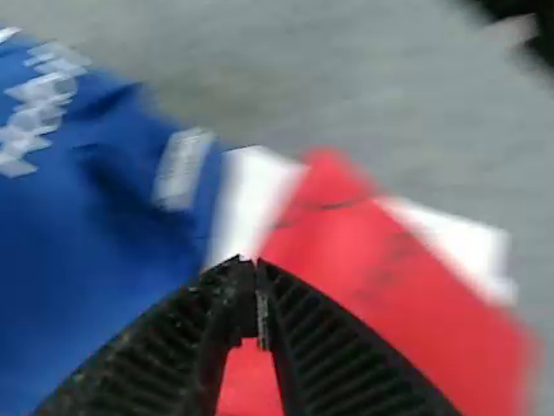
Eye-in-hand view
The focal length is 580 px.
Can you tell how far the red shirt at column 403, row 280 is from the camera?
(a) 431 mm
(b) 657 mm
(c) 283 mm
c
Looking at this photo, is pixel column 311, row 274 or pixel column 397, row 405 farther from where the picture was taken?
(a) pixel column 311, row 274
(b) pixel column 397, row 405
a
From the camera, how far is pixel column 27, row 225?
(a) 249 mm
(b) 535 mm
a
Judging from the image, how far is the red shirt at column 403, row 280 from pixel column 311, row 201?
(a) 34 mm
(b) 60 mm
b
Given pixel column 367, row 252 and pixel column 301, row 98, return the one closer to the camera.
(a) pixel column 301, row 98
(b) pixel column 367, row 252
b
So how far away from us is pixel column 221, row 158 in this picture?
(a) 933 mm
(b) 525 mm
(c) 295 mm
c
